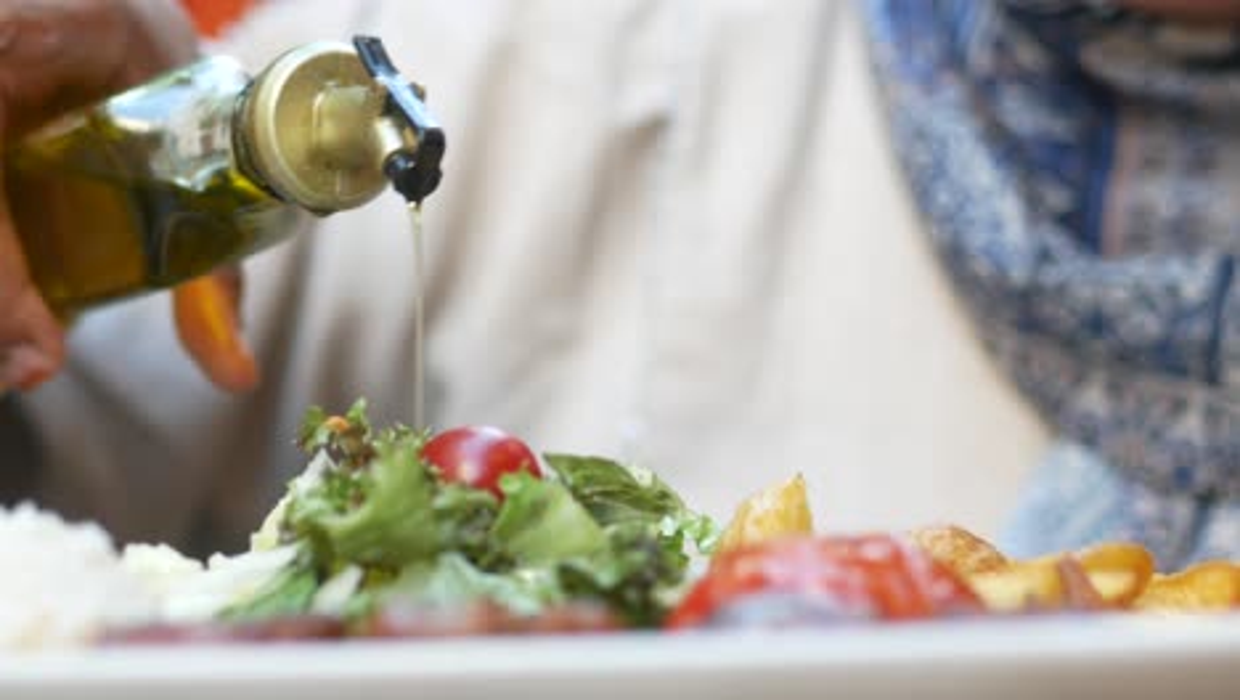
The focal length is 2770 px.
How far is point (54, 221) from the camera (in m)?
0.633
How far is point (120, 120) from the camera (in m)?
0.606
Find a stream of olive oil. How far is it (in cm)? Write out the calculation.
Pixel: (419, 316)
Opposite edges: (417, 205), (419, 428)
Size in pixels = sqrt((419 - 417)^2 + (428 - 205)^2) = 223 px
Real size: about 4.3 cm
Distance from the camera = focal length * real size / size in pixels = 2770 * 4.3 / 223 = 53.4 cm
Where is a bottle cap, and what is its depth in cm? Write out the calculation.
Pixel: (316, 128)
Opposite edges: (298, 49), (337, 210)
Size in pixels = sqrt((337 - 298)^2 + (210 - 49)^2) = 166 px
Real size: about 3.2 cm
Distance from the camera = focal length * real size / size in pixels = 2770 * 3.2 / 166 = 53.4 cm
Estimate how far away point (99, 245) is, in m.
0.631
